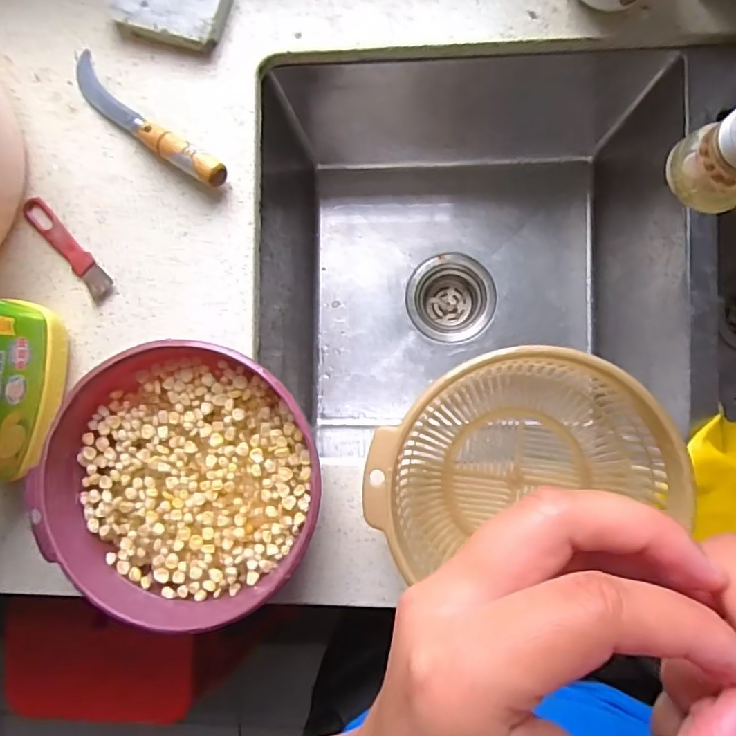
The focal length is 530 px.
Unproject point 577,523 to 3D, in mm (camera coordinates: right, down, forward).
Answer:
(52, 39, 133)

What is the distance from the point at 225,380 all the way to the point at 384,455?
13.8 cm

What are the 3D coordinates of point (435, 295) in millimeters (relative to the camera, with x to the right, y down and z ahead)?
(91, -98, 721)

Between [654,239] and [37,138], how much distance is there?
58.7 cm

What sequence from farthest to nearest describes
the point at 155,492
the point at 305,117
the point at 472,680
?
1. the point at 305,117
2. the point at 155,492
3. the point at 472,680

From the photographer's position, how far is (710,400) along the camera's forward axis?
0.444 metres

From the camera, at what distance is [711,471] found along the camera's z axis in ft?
1.404

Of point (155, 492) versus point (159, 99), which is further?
point (159, 99)

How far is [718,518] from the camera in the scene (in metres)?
0.427

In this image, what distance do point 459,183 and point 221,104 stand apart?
0.308 m

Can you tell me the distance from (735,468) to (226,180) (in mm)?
482

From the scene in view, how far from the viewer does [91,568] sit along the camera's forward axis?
0.404 metres

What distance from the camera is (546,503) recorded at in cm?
13.8

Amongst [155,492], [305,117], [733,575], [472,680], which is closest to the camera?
[472,680]

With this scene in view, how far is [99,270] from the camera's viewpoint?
1.564 ft

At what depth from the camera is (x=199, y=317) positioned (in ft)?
1.538

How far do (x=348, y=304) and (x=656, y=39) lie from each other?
0.401 m

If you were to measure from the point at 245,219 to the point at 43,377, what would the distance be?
0.210m

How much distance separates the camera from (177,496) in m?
0.414

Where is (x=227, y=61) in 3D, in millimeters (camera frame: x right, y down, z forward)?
(-124, -270, 471)

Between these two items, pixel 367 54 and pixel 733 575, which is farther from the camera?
pixel 367 54

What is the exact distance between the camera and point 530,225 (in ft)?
2.158

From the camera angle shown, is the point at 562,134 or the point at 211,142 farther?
the point at 562,134
